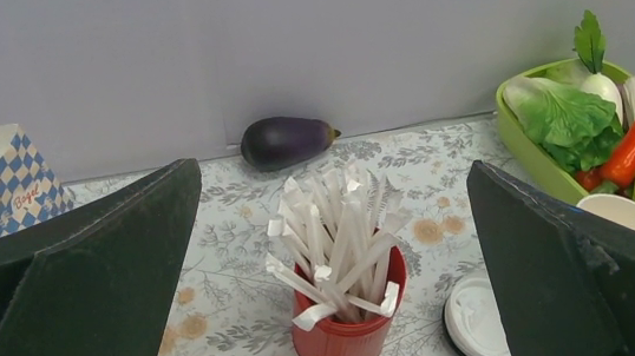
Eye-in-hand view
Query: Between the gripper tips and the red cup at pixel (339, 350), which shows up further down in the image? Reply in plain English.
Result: The red cup at pixel (339, 350) is further down in the image.
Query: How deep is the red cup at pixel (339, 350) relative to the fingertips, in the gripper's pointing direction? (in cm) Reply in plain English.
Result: Along the tool axis, the red cup at pixel (339, 350) sits beyond the tool tip by 2.5 cm.
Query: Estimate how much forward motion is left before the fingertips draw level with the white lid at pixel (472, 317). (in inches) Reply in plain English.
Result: The forward distance from the fingertips along the gripper's axis to the white lid at pixel (472, 317) is 2.9 in.
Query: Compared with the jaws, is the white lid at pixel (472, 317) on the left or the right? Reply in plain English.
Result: Horizontally, the white lid at pixel (472, 317) is offset from the gripper to the right.
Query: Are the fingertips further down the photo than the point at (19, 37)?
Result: Yes.
